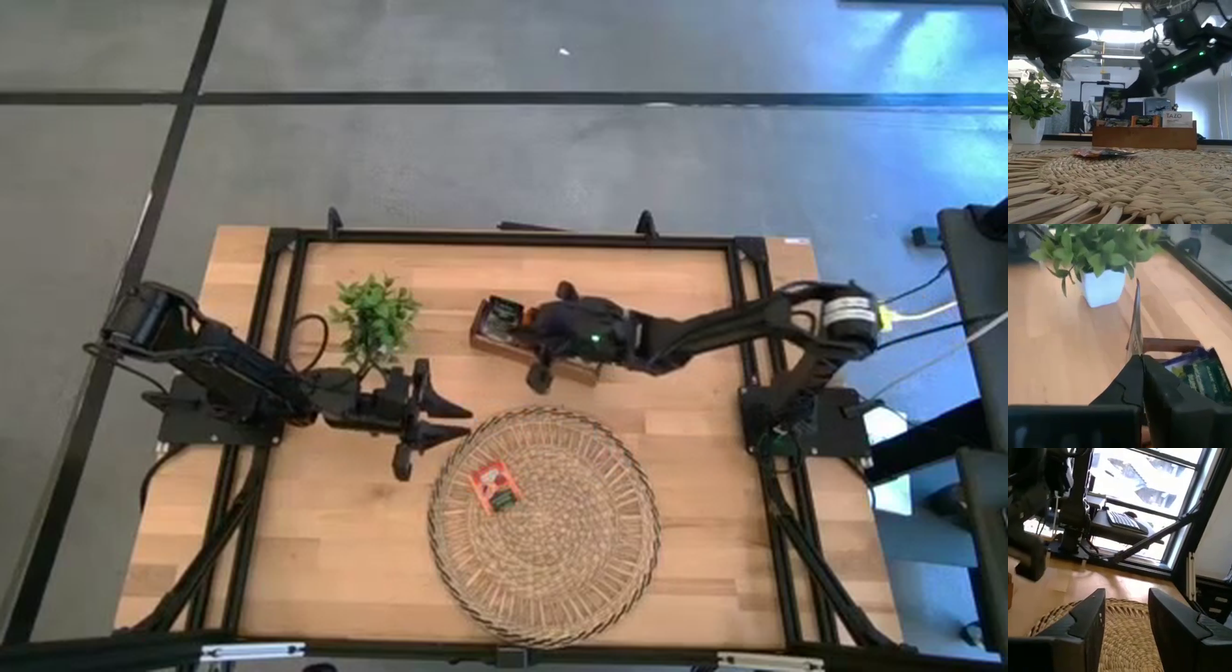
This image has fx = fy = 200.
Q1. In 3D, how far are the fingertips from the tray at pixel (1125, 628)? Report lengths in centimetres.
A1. Approximately 28 centimetres

